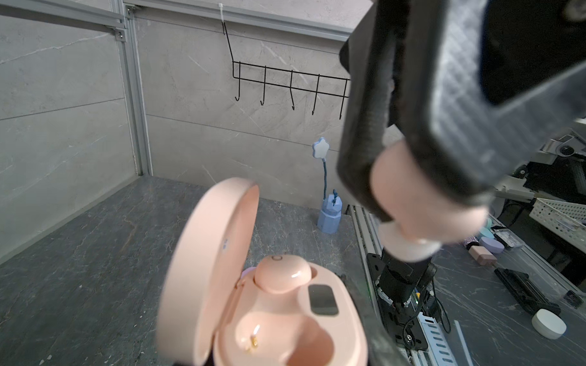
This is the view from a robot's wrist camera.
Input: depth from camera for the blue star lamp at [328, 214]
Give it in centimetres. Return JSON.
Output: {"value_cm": 60.2}
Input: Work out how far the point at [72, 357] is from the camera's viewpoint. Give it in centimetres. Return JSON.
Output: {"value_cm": 31.5}
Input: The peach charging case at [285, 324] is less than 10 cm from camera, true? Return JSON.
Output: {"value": true}
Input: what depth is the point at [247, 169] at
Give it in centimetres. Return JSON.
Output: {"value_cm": 74.8}
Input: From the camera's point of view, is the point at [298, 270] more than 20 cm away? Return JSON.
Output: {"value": false}
